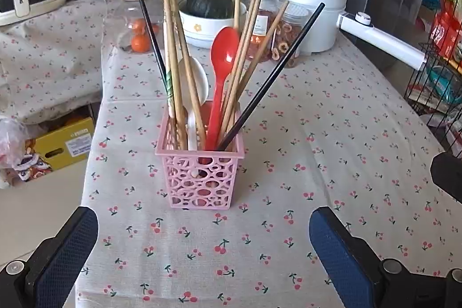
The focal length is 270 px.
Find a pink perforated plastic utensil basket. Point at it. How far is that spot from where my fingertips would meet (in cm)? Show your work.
Where the fingertips would meet: pixel (204, 204), depth ≈ 13.1 cm
Pink perforated plastic utensil basket: pixel (198, 178), depth ≈ 26.5 cm
Ahead = object depth - fingertip depth = 26.5 - 13.1 = 13.4 cm
Right of the fingertips ≈ -0.6 cm
Down from the fingertips ≈ 0.9 cm
Distance = √(ahead² + right² + down²) = √(13.4² + (-0.6)² + 0.9²) = 13.4 cm
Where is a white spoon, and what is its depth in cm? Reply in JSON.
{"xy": [197, 80], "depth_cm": 27.3}
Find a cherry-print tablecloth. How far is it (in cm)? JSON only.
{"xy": [257, 278], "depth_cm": 24.6}
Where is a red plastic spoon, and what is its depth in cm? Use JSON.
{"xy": [221, 74], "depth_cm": 25.7}
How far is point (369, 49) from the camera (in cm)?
85.9
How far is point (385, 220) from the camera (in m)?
0.284
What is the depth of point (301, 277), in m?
0.244
